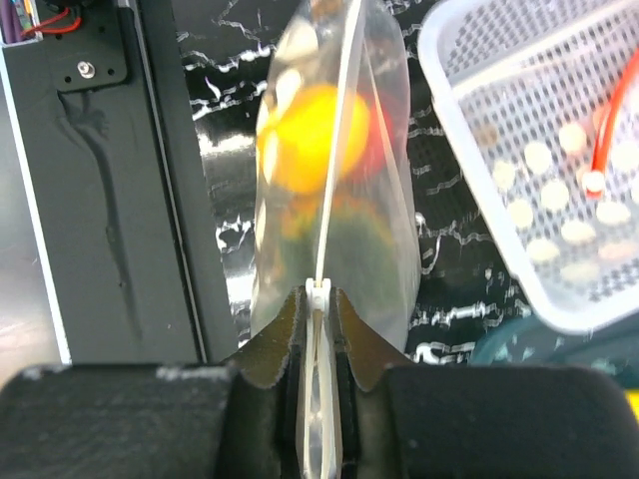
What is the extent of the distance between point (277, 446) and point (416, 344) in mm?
350

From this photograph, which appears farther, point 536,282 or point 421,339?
point 421,339

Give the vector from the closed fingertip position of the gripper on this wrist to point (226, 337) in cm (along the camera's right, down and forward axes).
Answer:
(-9.4, 7.3, 23.5)

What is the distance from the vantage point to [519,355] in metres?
0.394

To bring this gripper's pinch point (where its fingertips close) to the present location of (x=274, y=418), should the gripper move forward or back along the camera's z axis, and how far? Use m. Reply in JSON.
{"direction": "back", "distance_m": 0.097}

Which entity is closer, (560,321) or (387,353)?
(387,353)

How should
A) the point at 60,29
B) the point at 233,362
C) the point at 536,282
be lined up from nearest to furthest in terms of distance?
the point at 233,362
the point at 536,282
the point at 60,29

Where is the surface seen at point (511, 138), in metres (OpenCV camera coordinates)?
(0.184, -0.103, 0.380)

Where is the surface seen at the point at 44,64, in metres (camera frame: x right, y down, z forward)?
(-0.262, -0.169, 0.363)

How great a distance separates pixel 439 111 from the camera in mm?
280

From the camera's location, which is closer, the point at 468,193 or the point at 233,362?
the point at 233,362

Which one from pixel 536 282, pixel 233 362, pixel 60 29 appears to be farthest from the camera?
pixel 60 29

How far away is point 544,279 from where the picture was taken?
0.343m

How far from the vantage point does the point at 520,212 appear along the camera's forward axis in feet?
1.244

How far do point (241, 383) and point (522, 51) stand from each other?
0.432 metres

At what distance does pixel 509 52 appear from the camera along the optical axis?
1.194 ft

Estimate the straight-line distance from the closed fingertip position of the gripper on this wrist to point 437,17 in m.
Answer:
0.236

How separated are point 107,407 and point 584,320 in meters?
0.334

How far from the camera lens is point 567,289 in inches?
12.66

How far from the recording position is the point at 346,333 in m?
0.095

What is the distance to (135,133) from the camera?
37.0cm

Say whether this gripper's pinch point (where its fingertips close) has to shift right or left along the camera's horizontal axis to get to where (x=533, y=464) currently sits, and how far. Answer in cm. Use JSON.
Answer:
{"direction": "right", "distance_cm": 1.8}

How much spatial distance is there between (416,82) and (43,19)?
0.354m

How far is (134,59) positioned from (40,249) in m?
0.203

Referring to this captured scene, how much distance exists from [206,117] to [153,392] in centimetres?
38.0

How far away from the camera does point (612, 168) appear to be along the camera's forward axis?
0.382 m

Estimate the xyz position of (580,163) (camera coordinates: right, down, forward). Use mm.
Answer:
(254, -80, 382)
